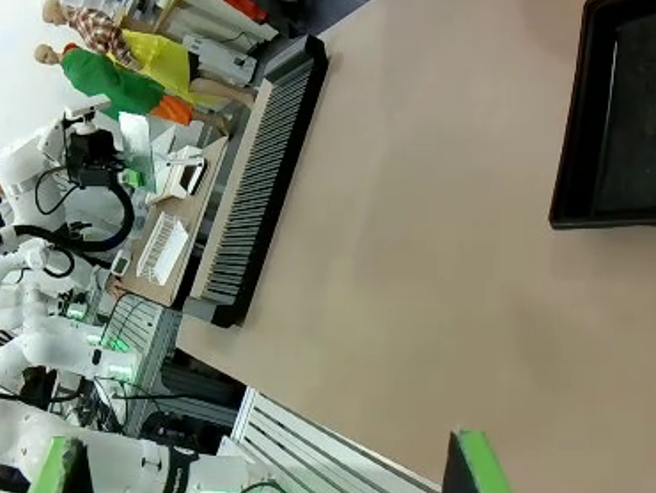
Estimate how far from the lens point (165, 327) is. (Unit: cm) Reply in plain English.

The camera is separated from point (165, 327) by 210.5 centimeters.

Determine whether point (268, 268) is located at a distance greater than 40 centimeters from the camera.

yes

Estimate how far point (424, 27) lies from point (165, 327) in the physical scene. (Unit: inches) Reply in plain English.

The 3D distance between point (165, 327) and point (424, 27) comes to 63.2 inches.

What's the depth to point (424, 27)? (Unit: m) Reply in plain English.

Looking through the camera, point (424, 27) is about 0.749 meters away.

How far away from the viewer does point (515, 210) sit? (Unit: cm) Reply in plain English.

In camera coordinates, point (515, 210) has a depth of 50.4 centimeters.

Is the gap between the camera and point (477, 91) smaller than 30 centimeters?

no

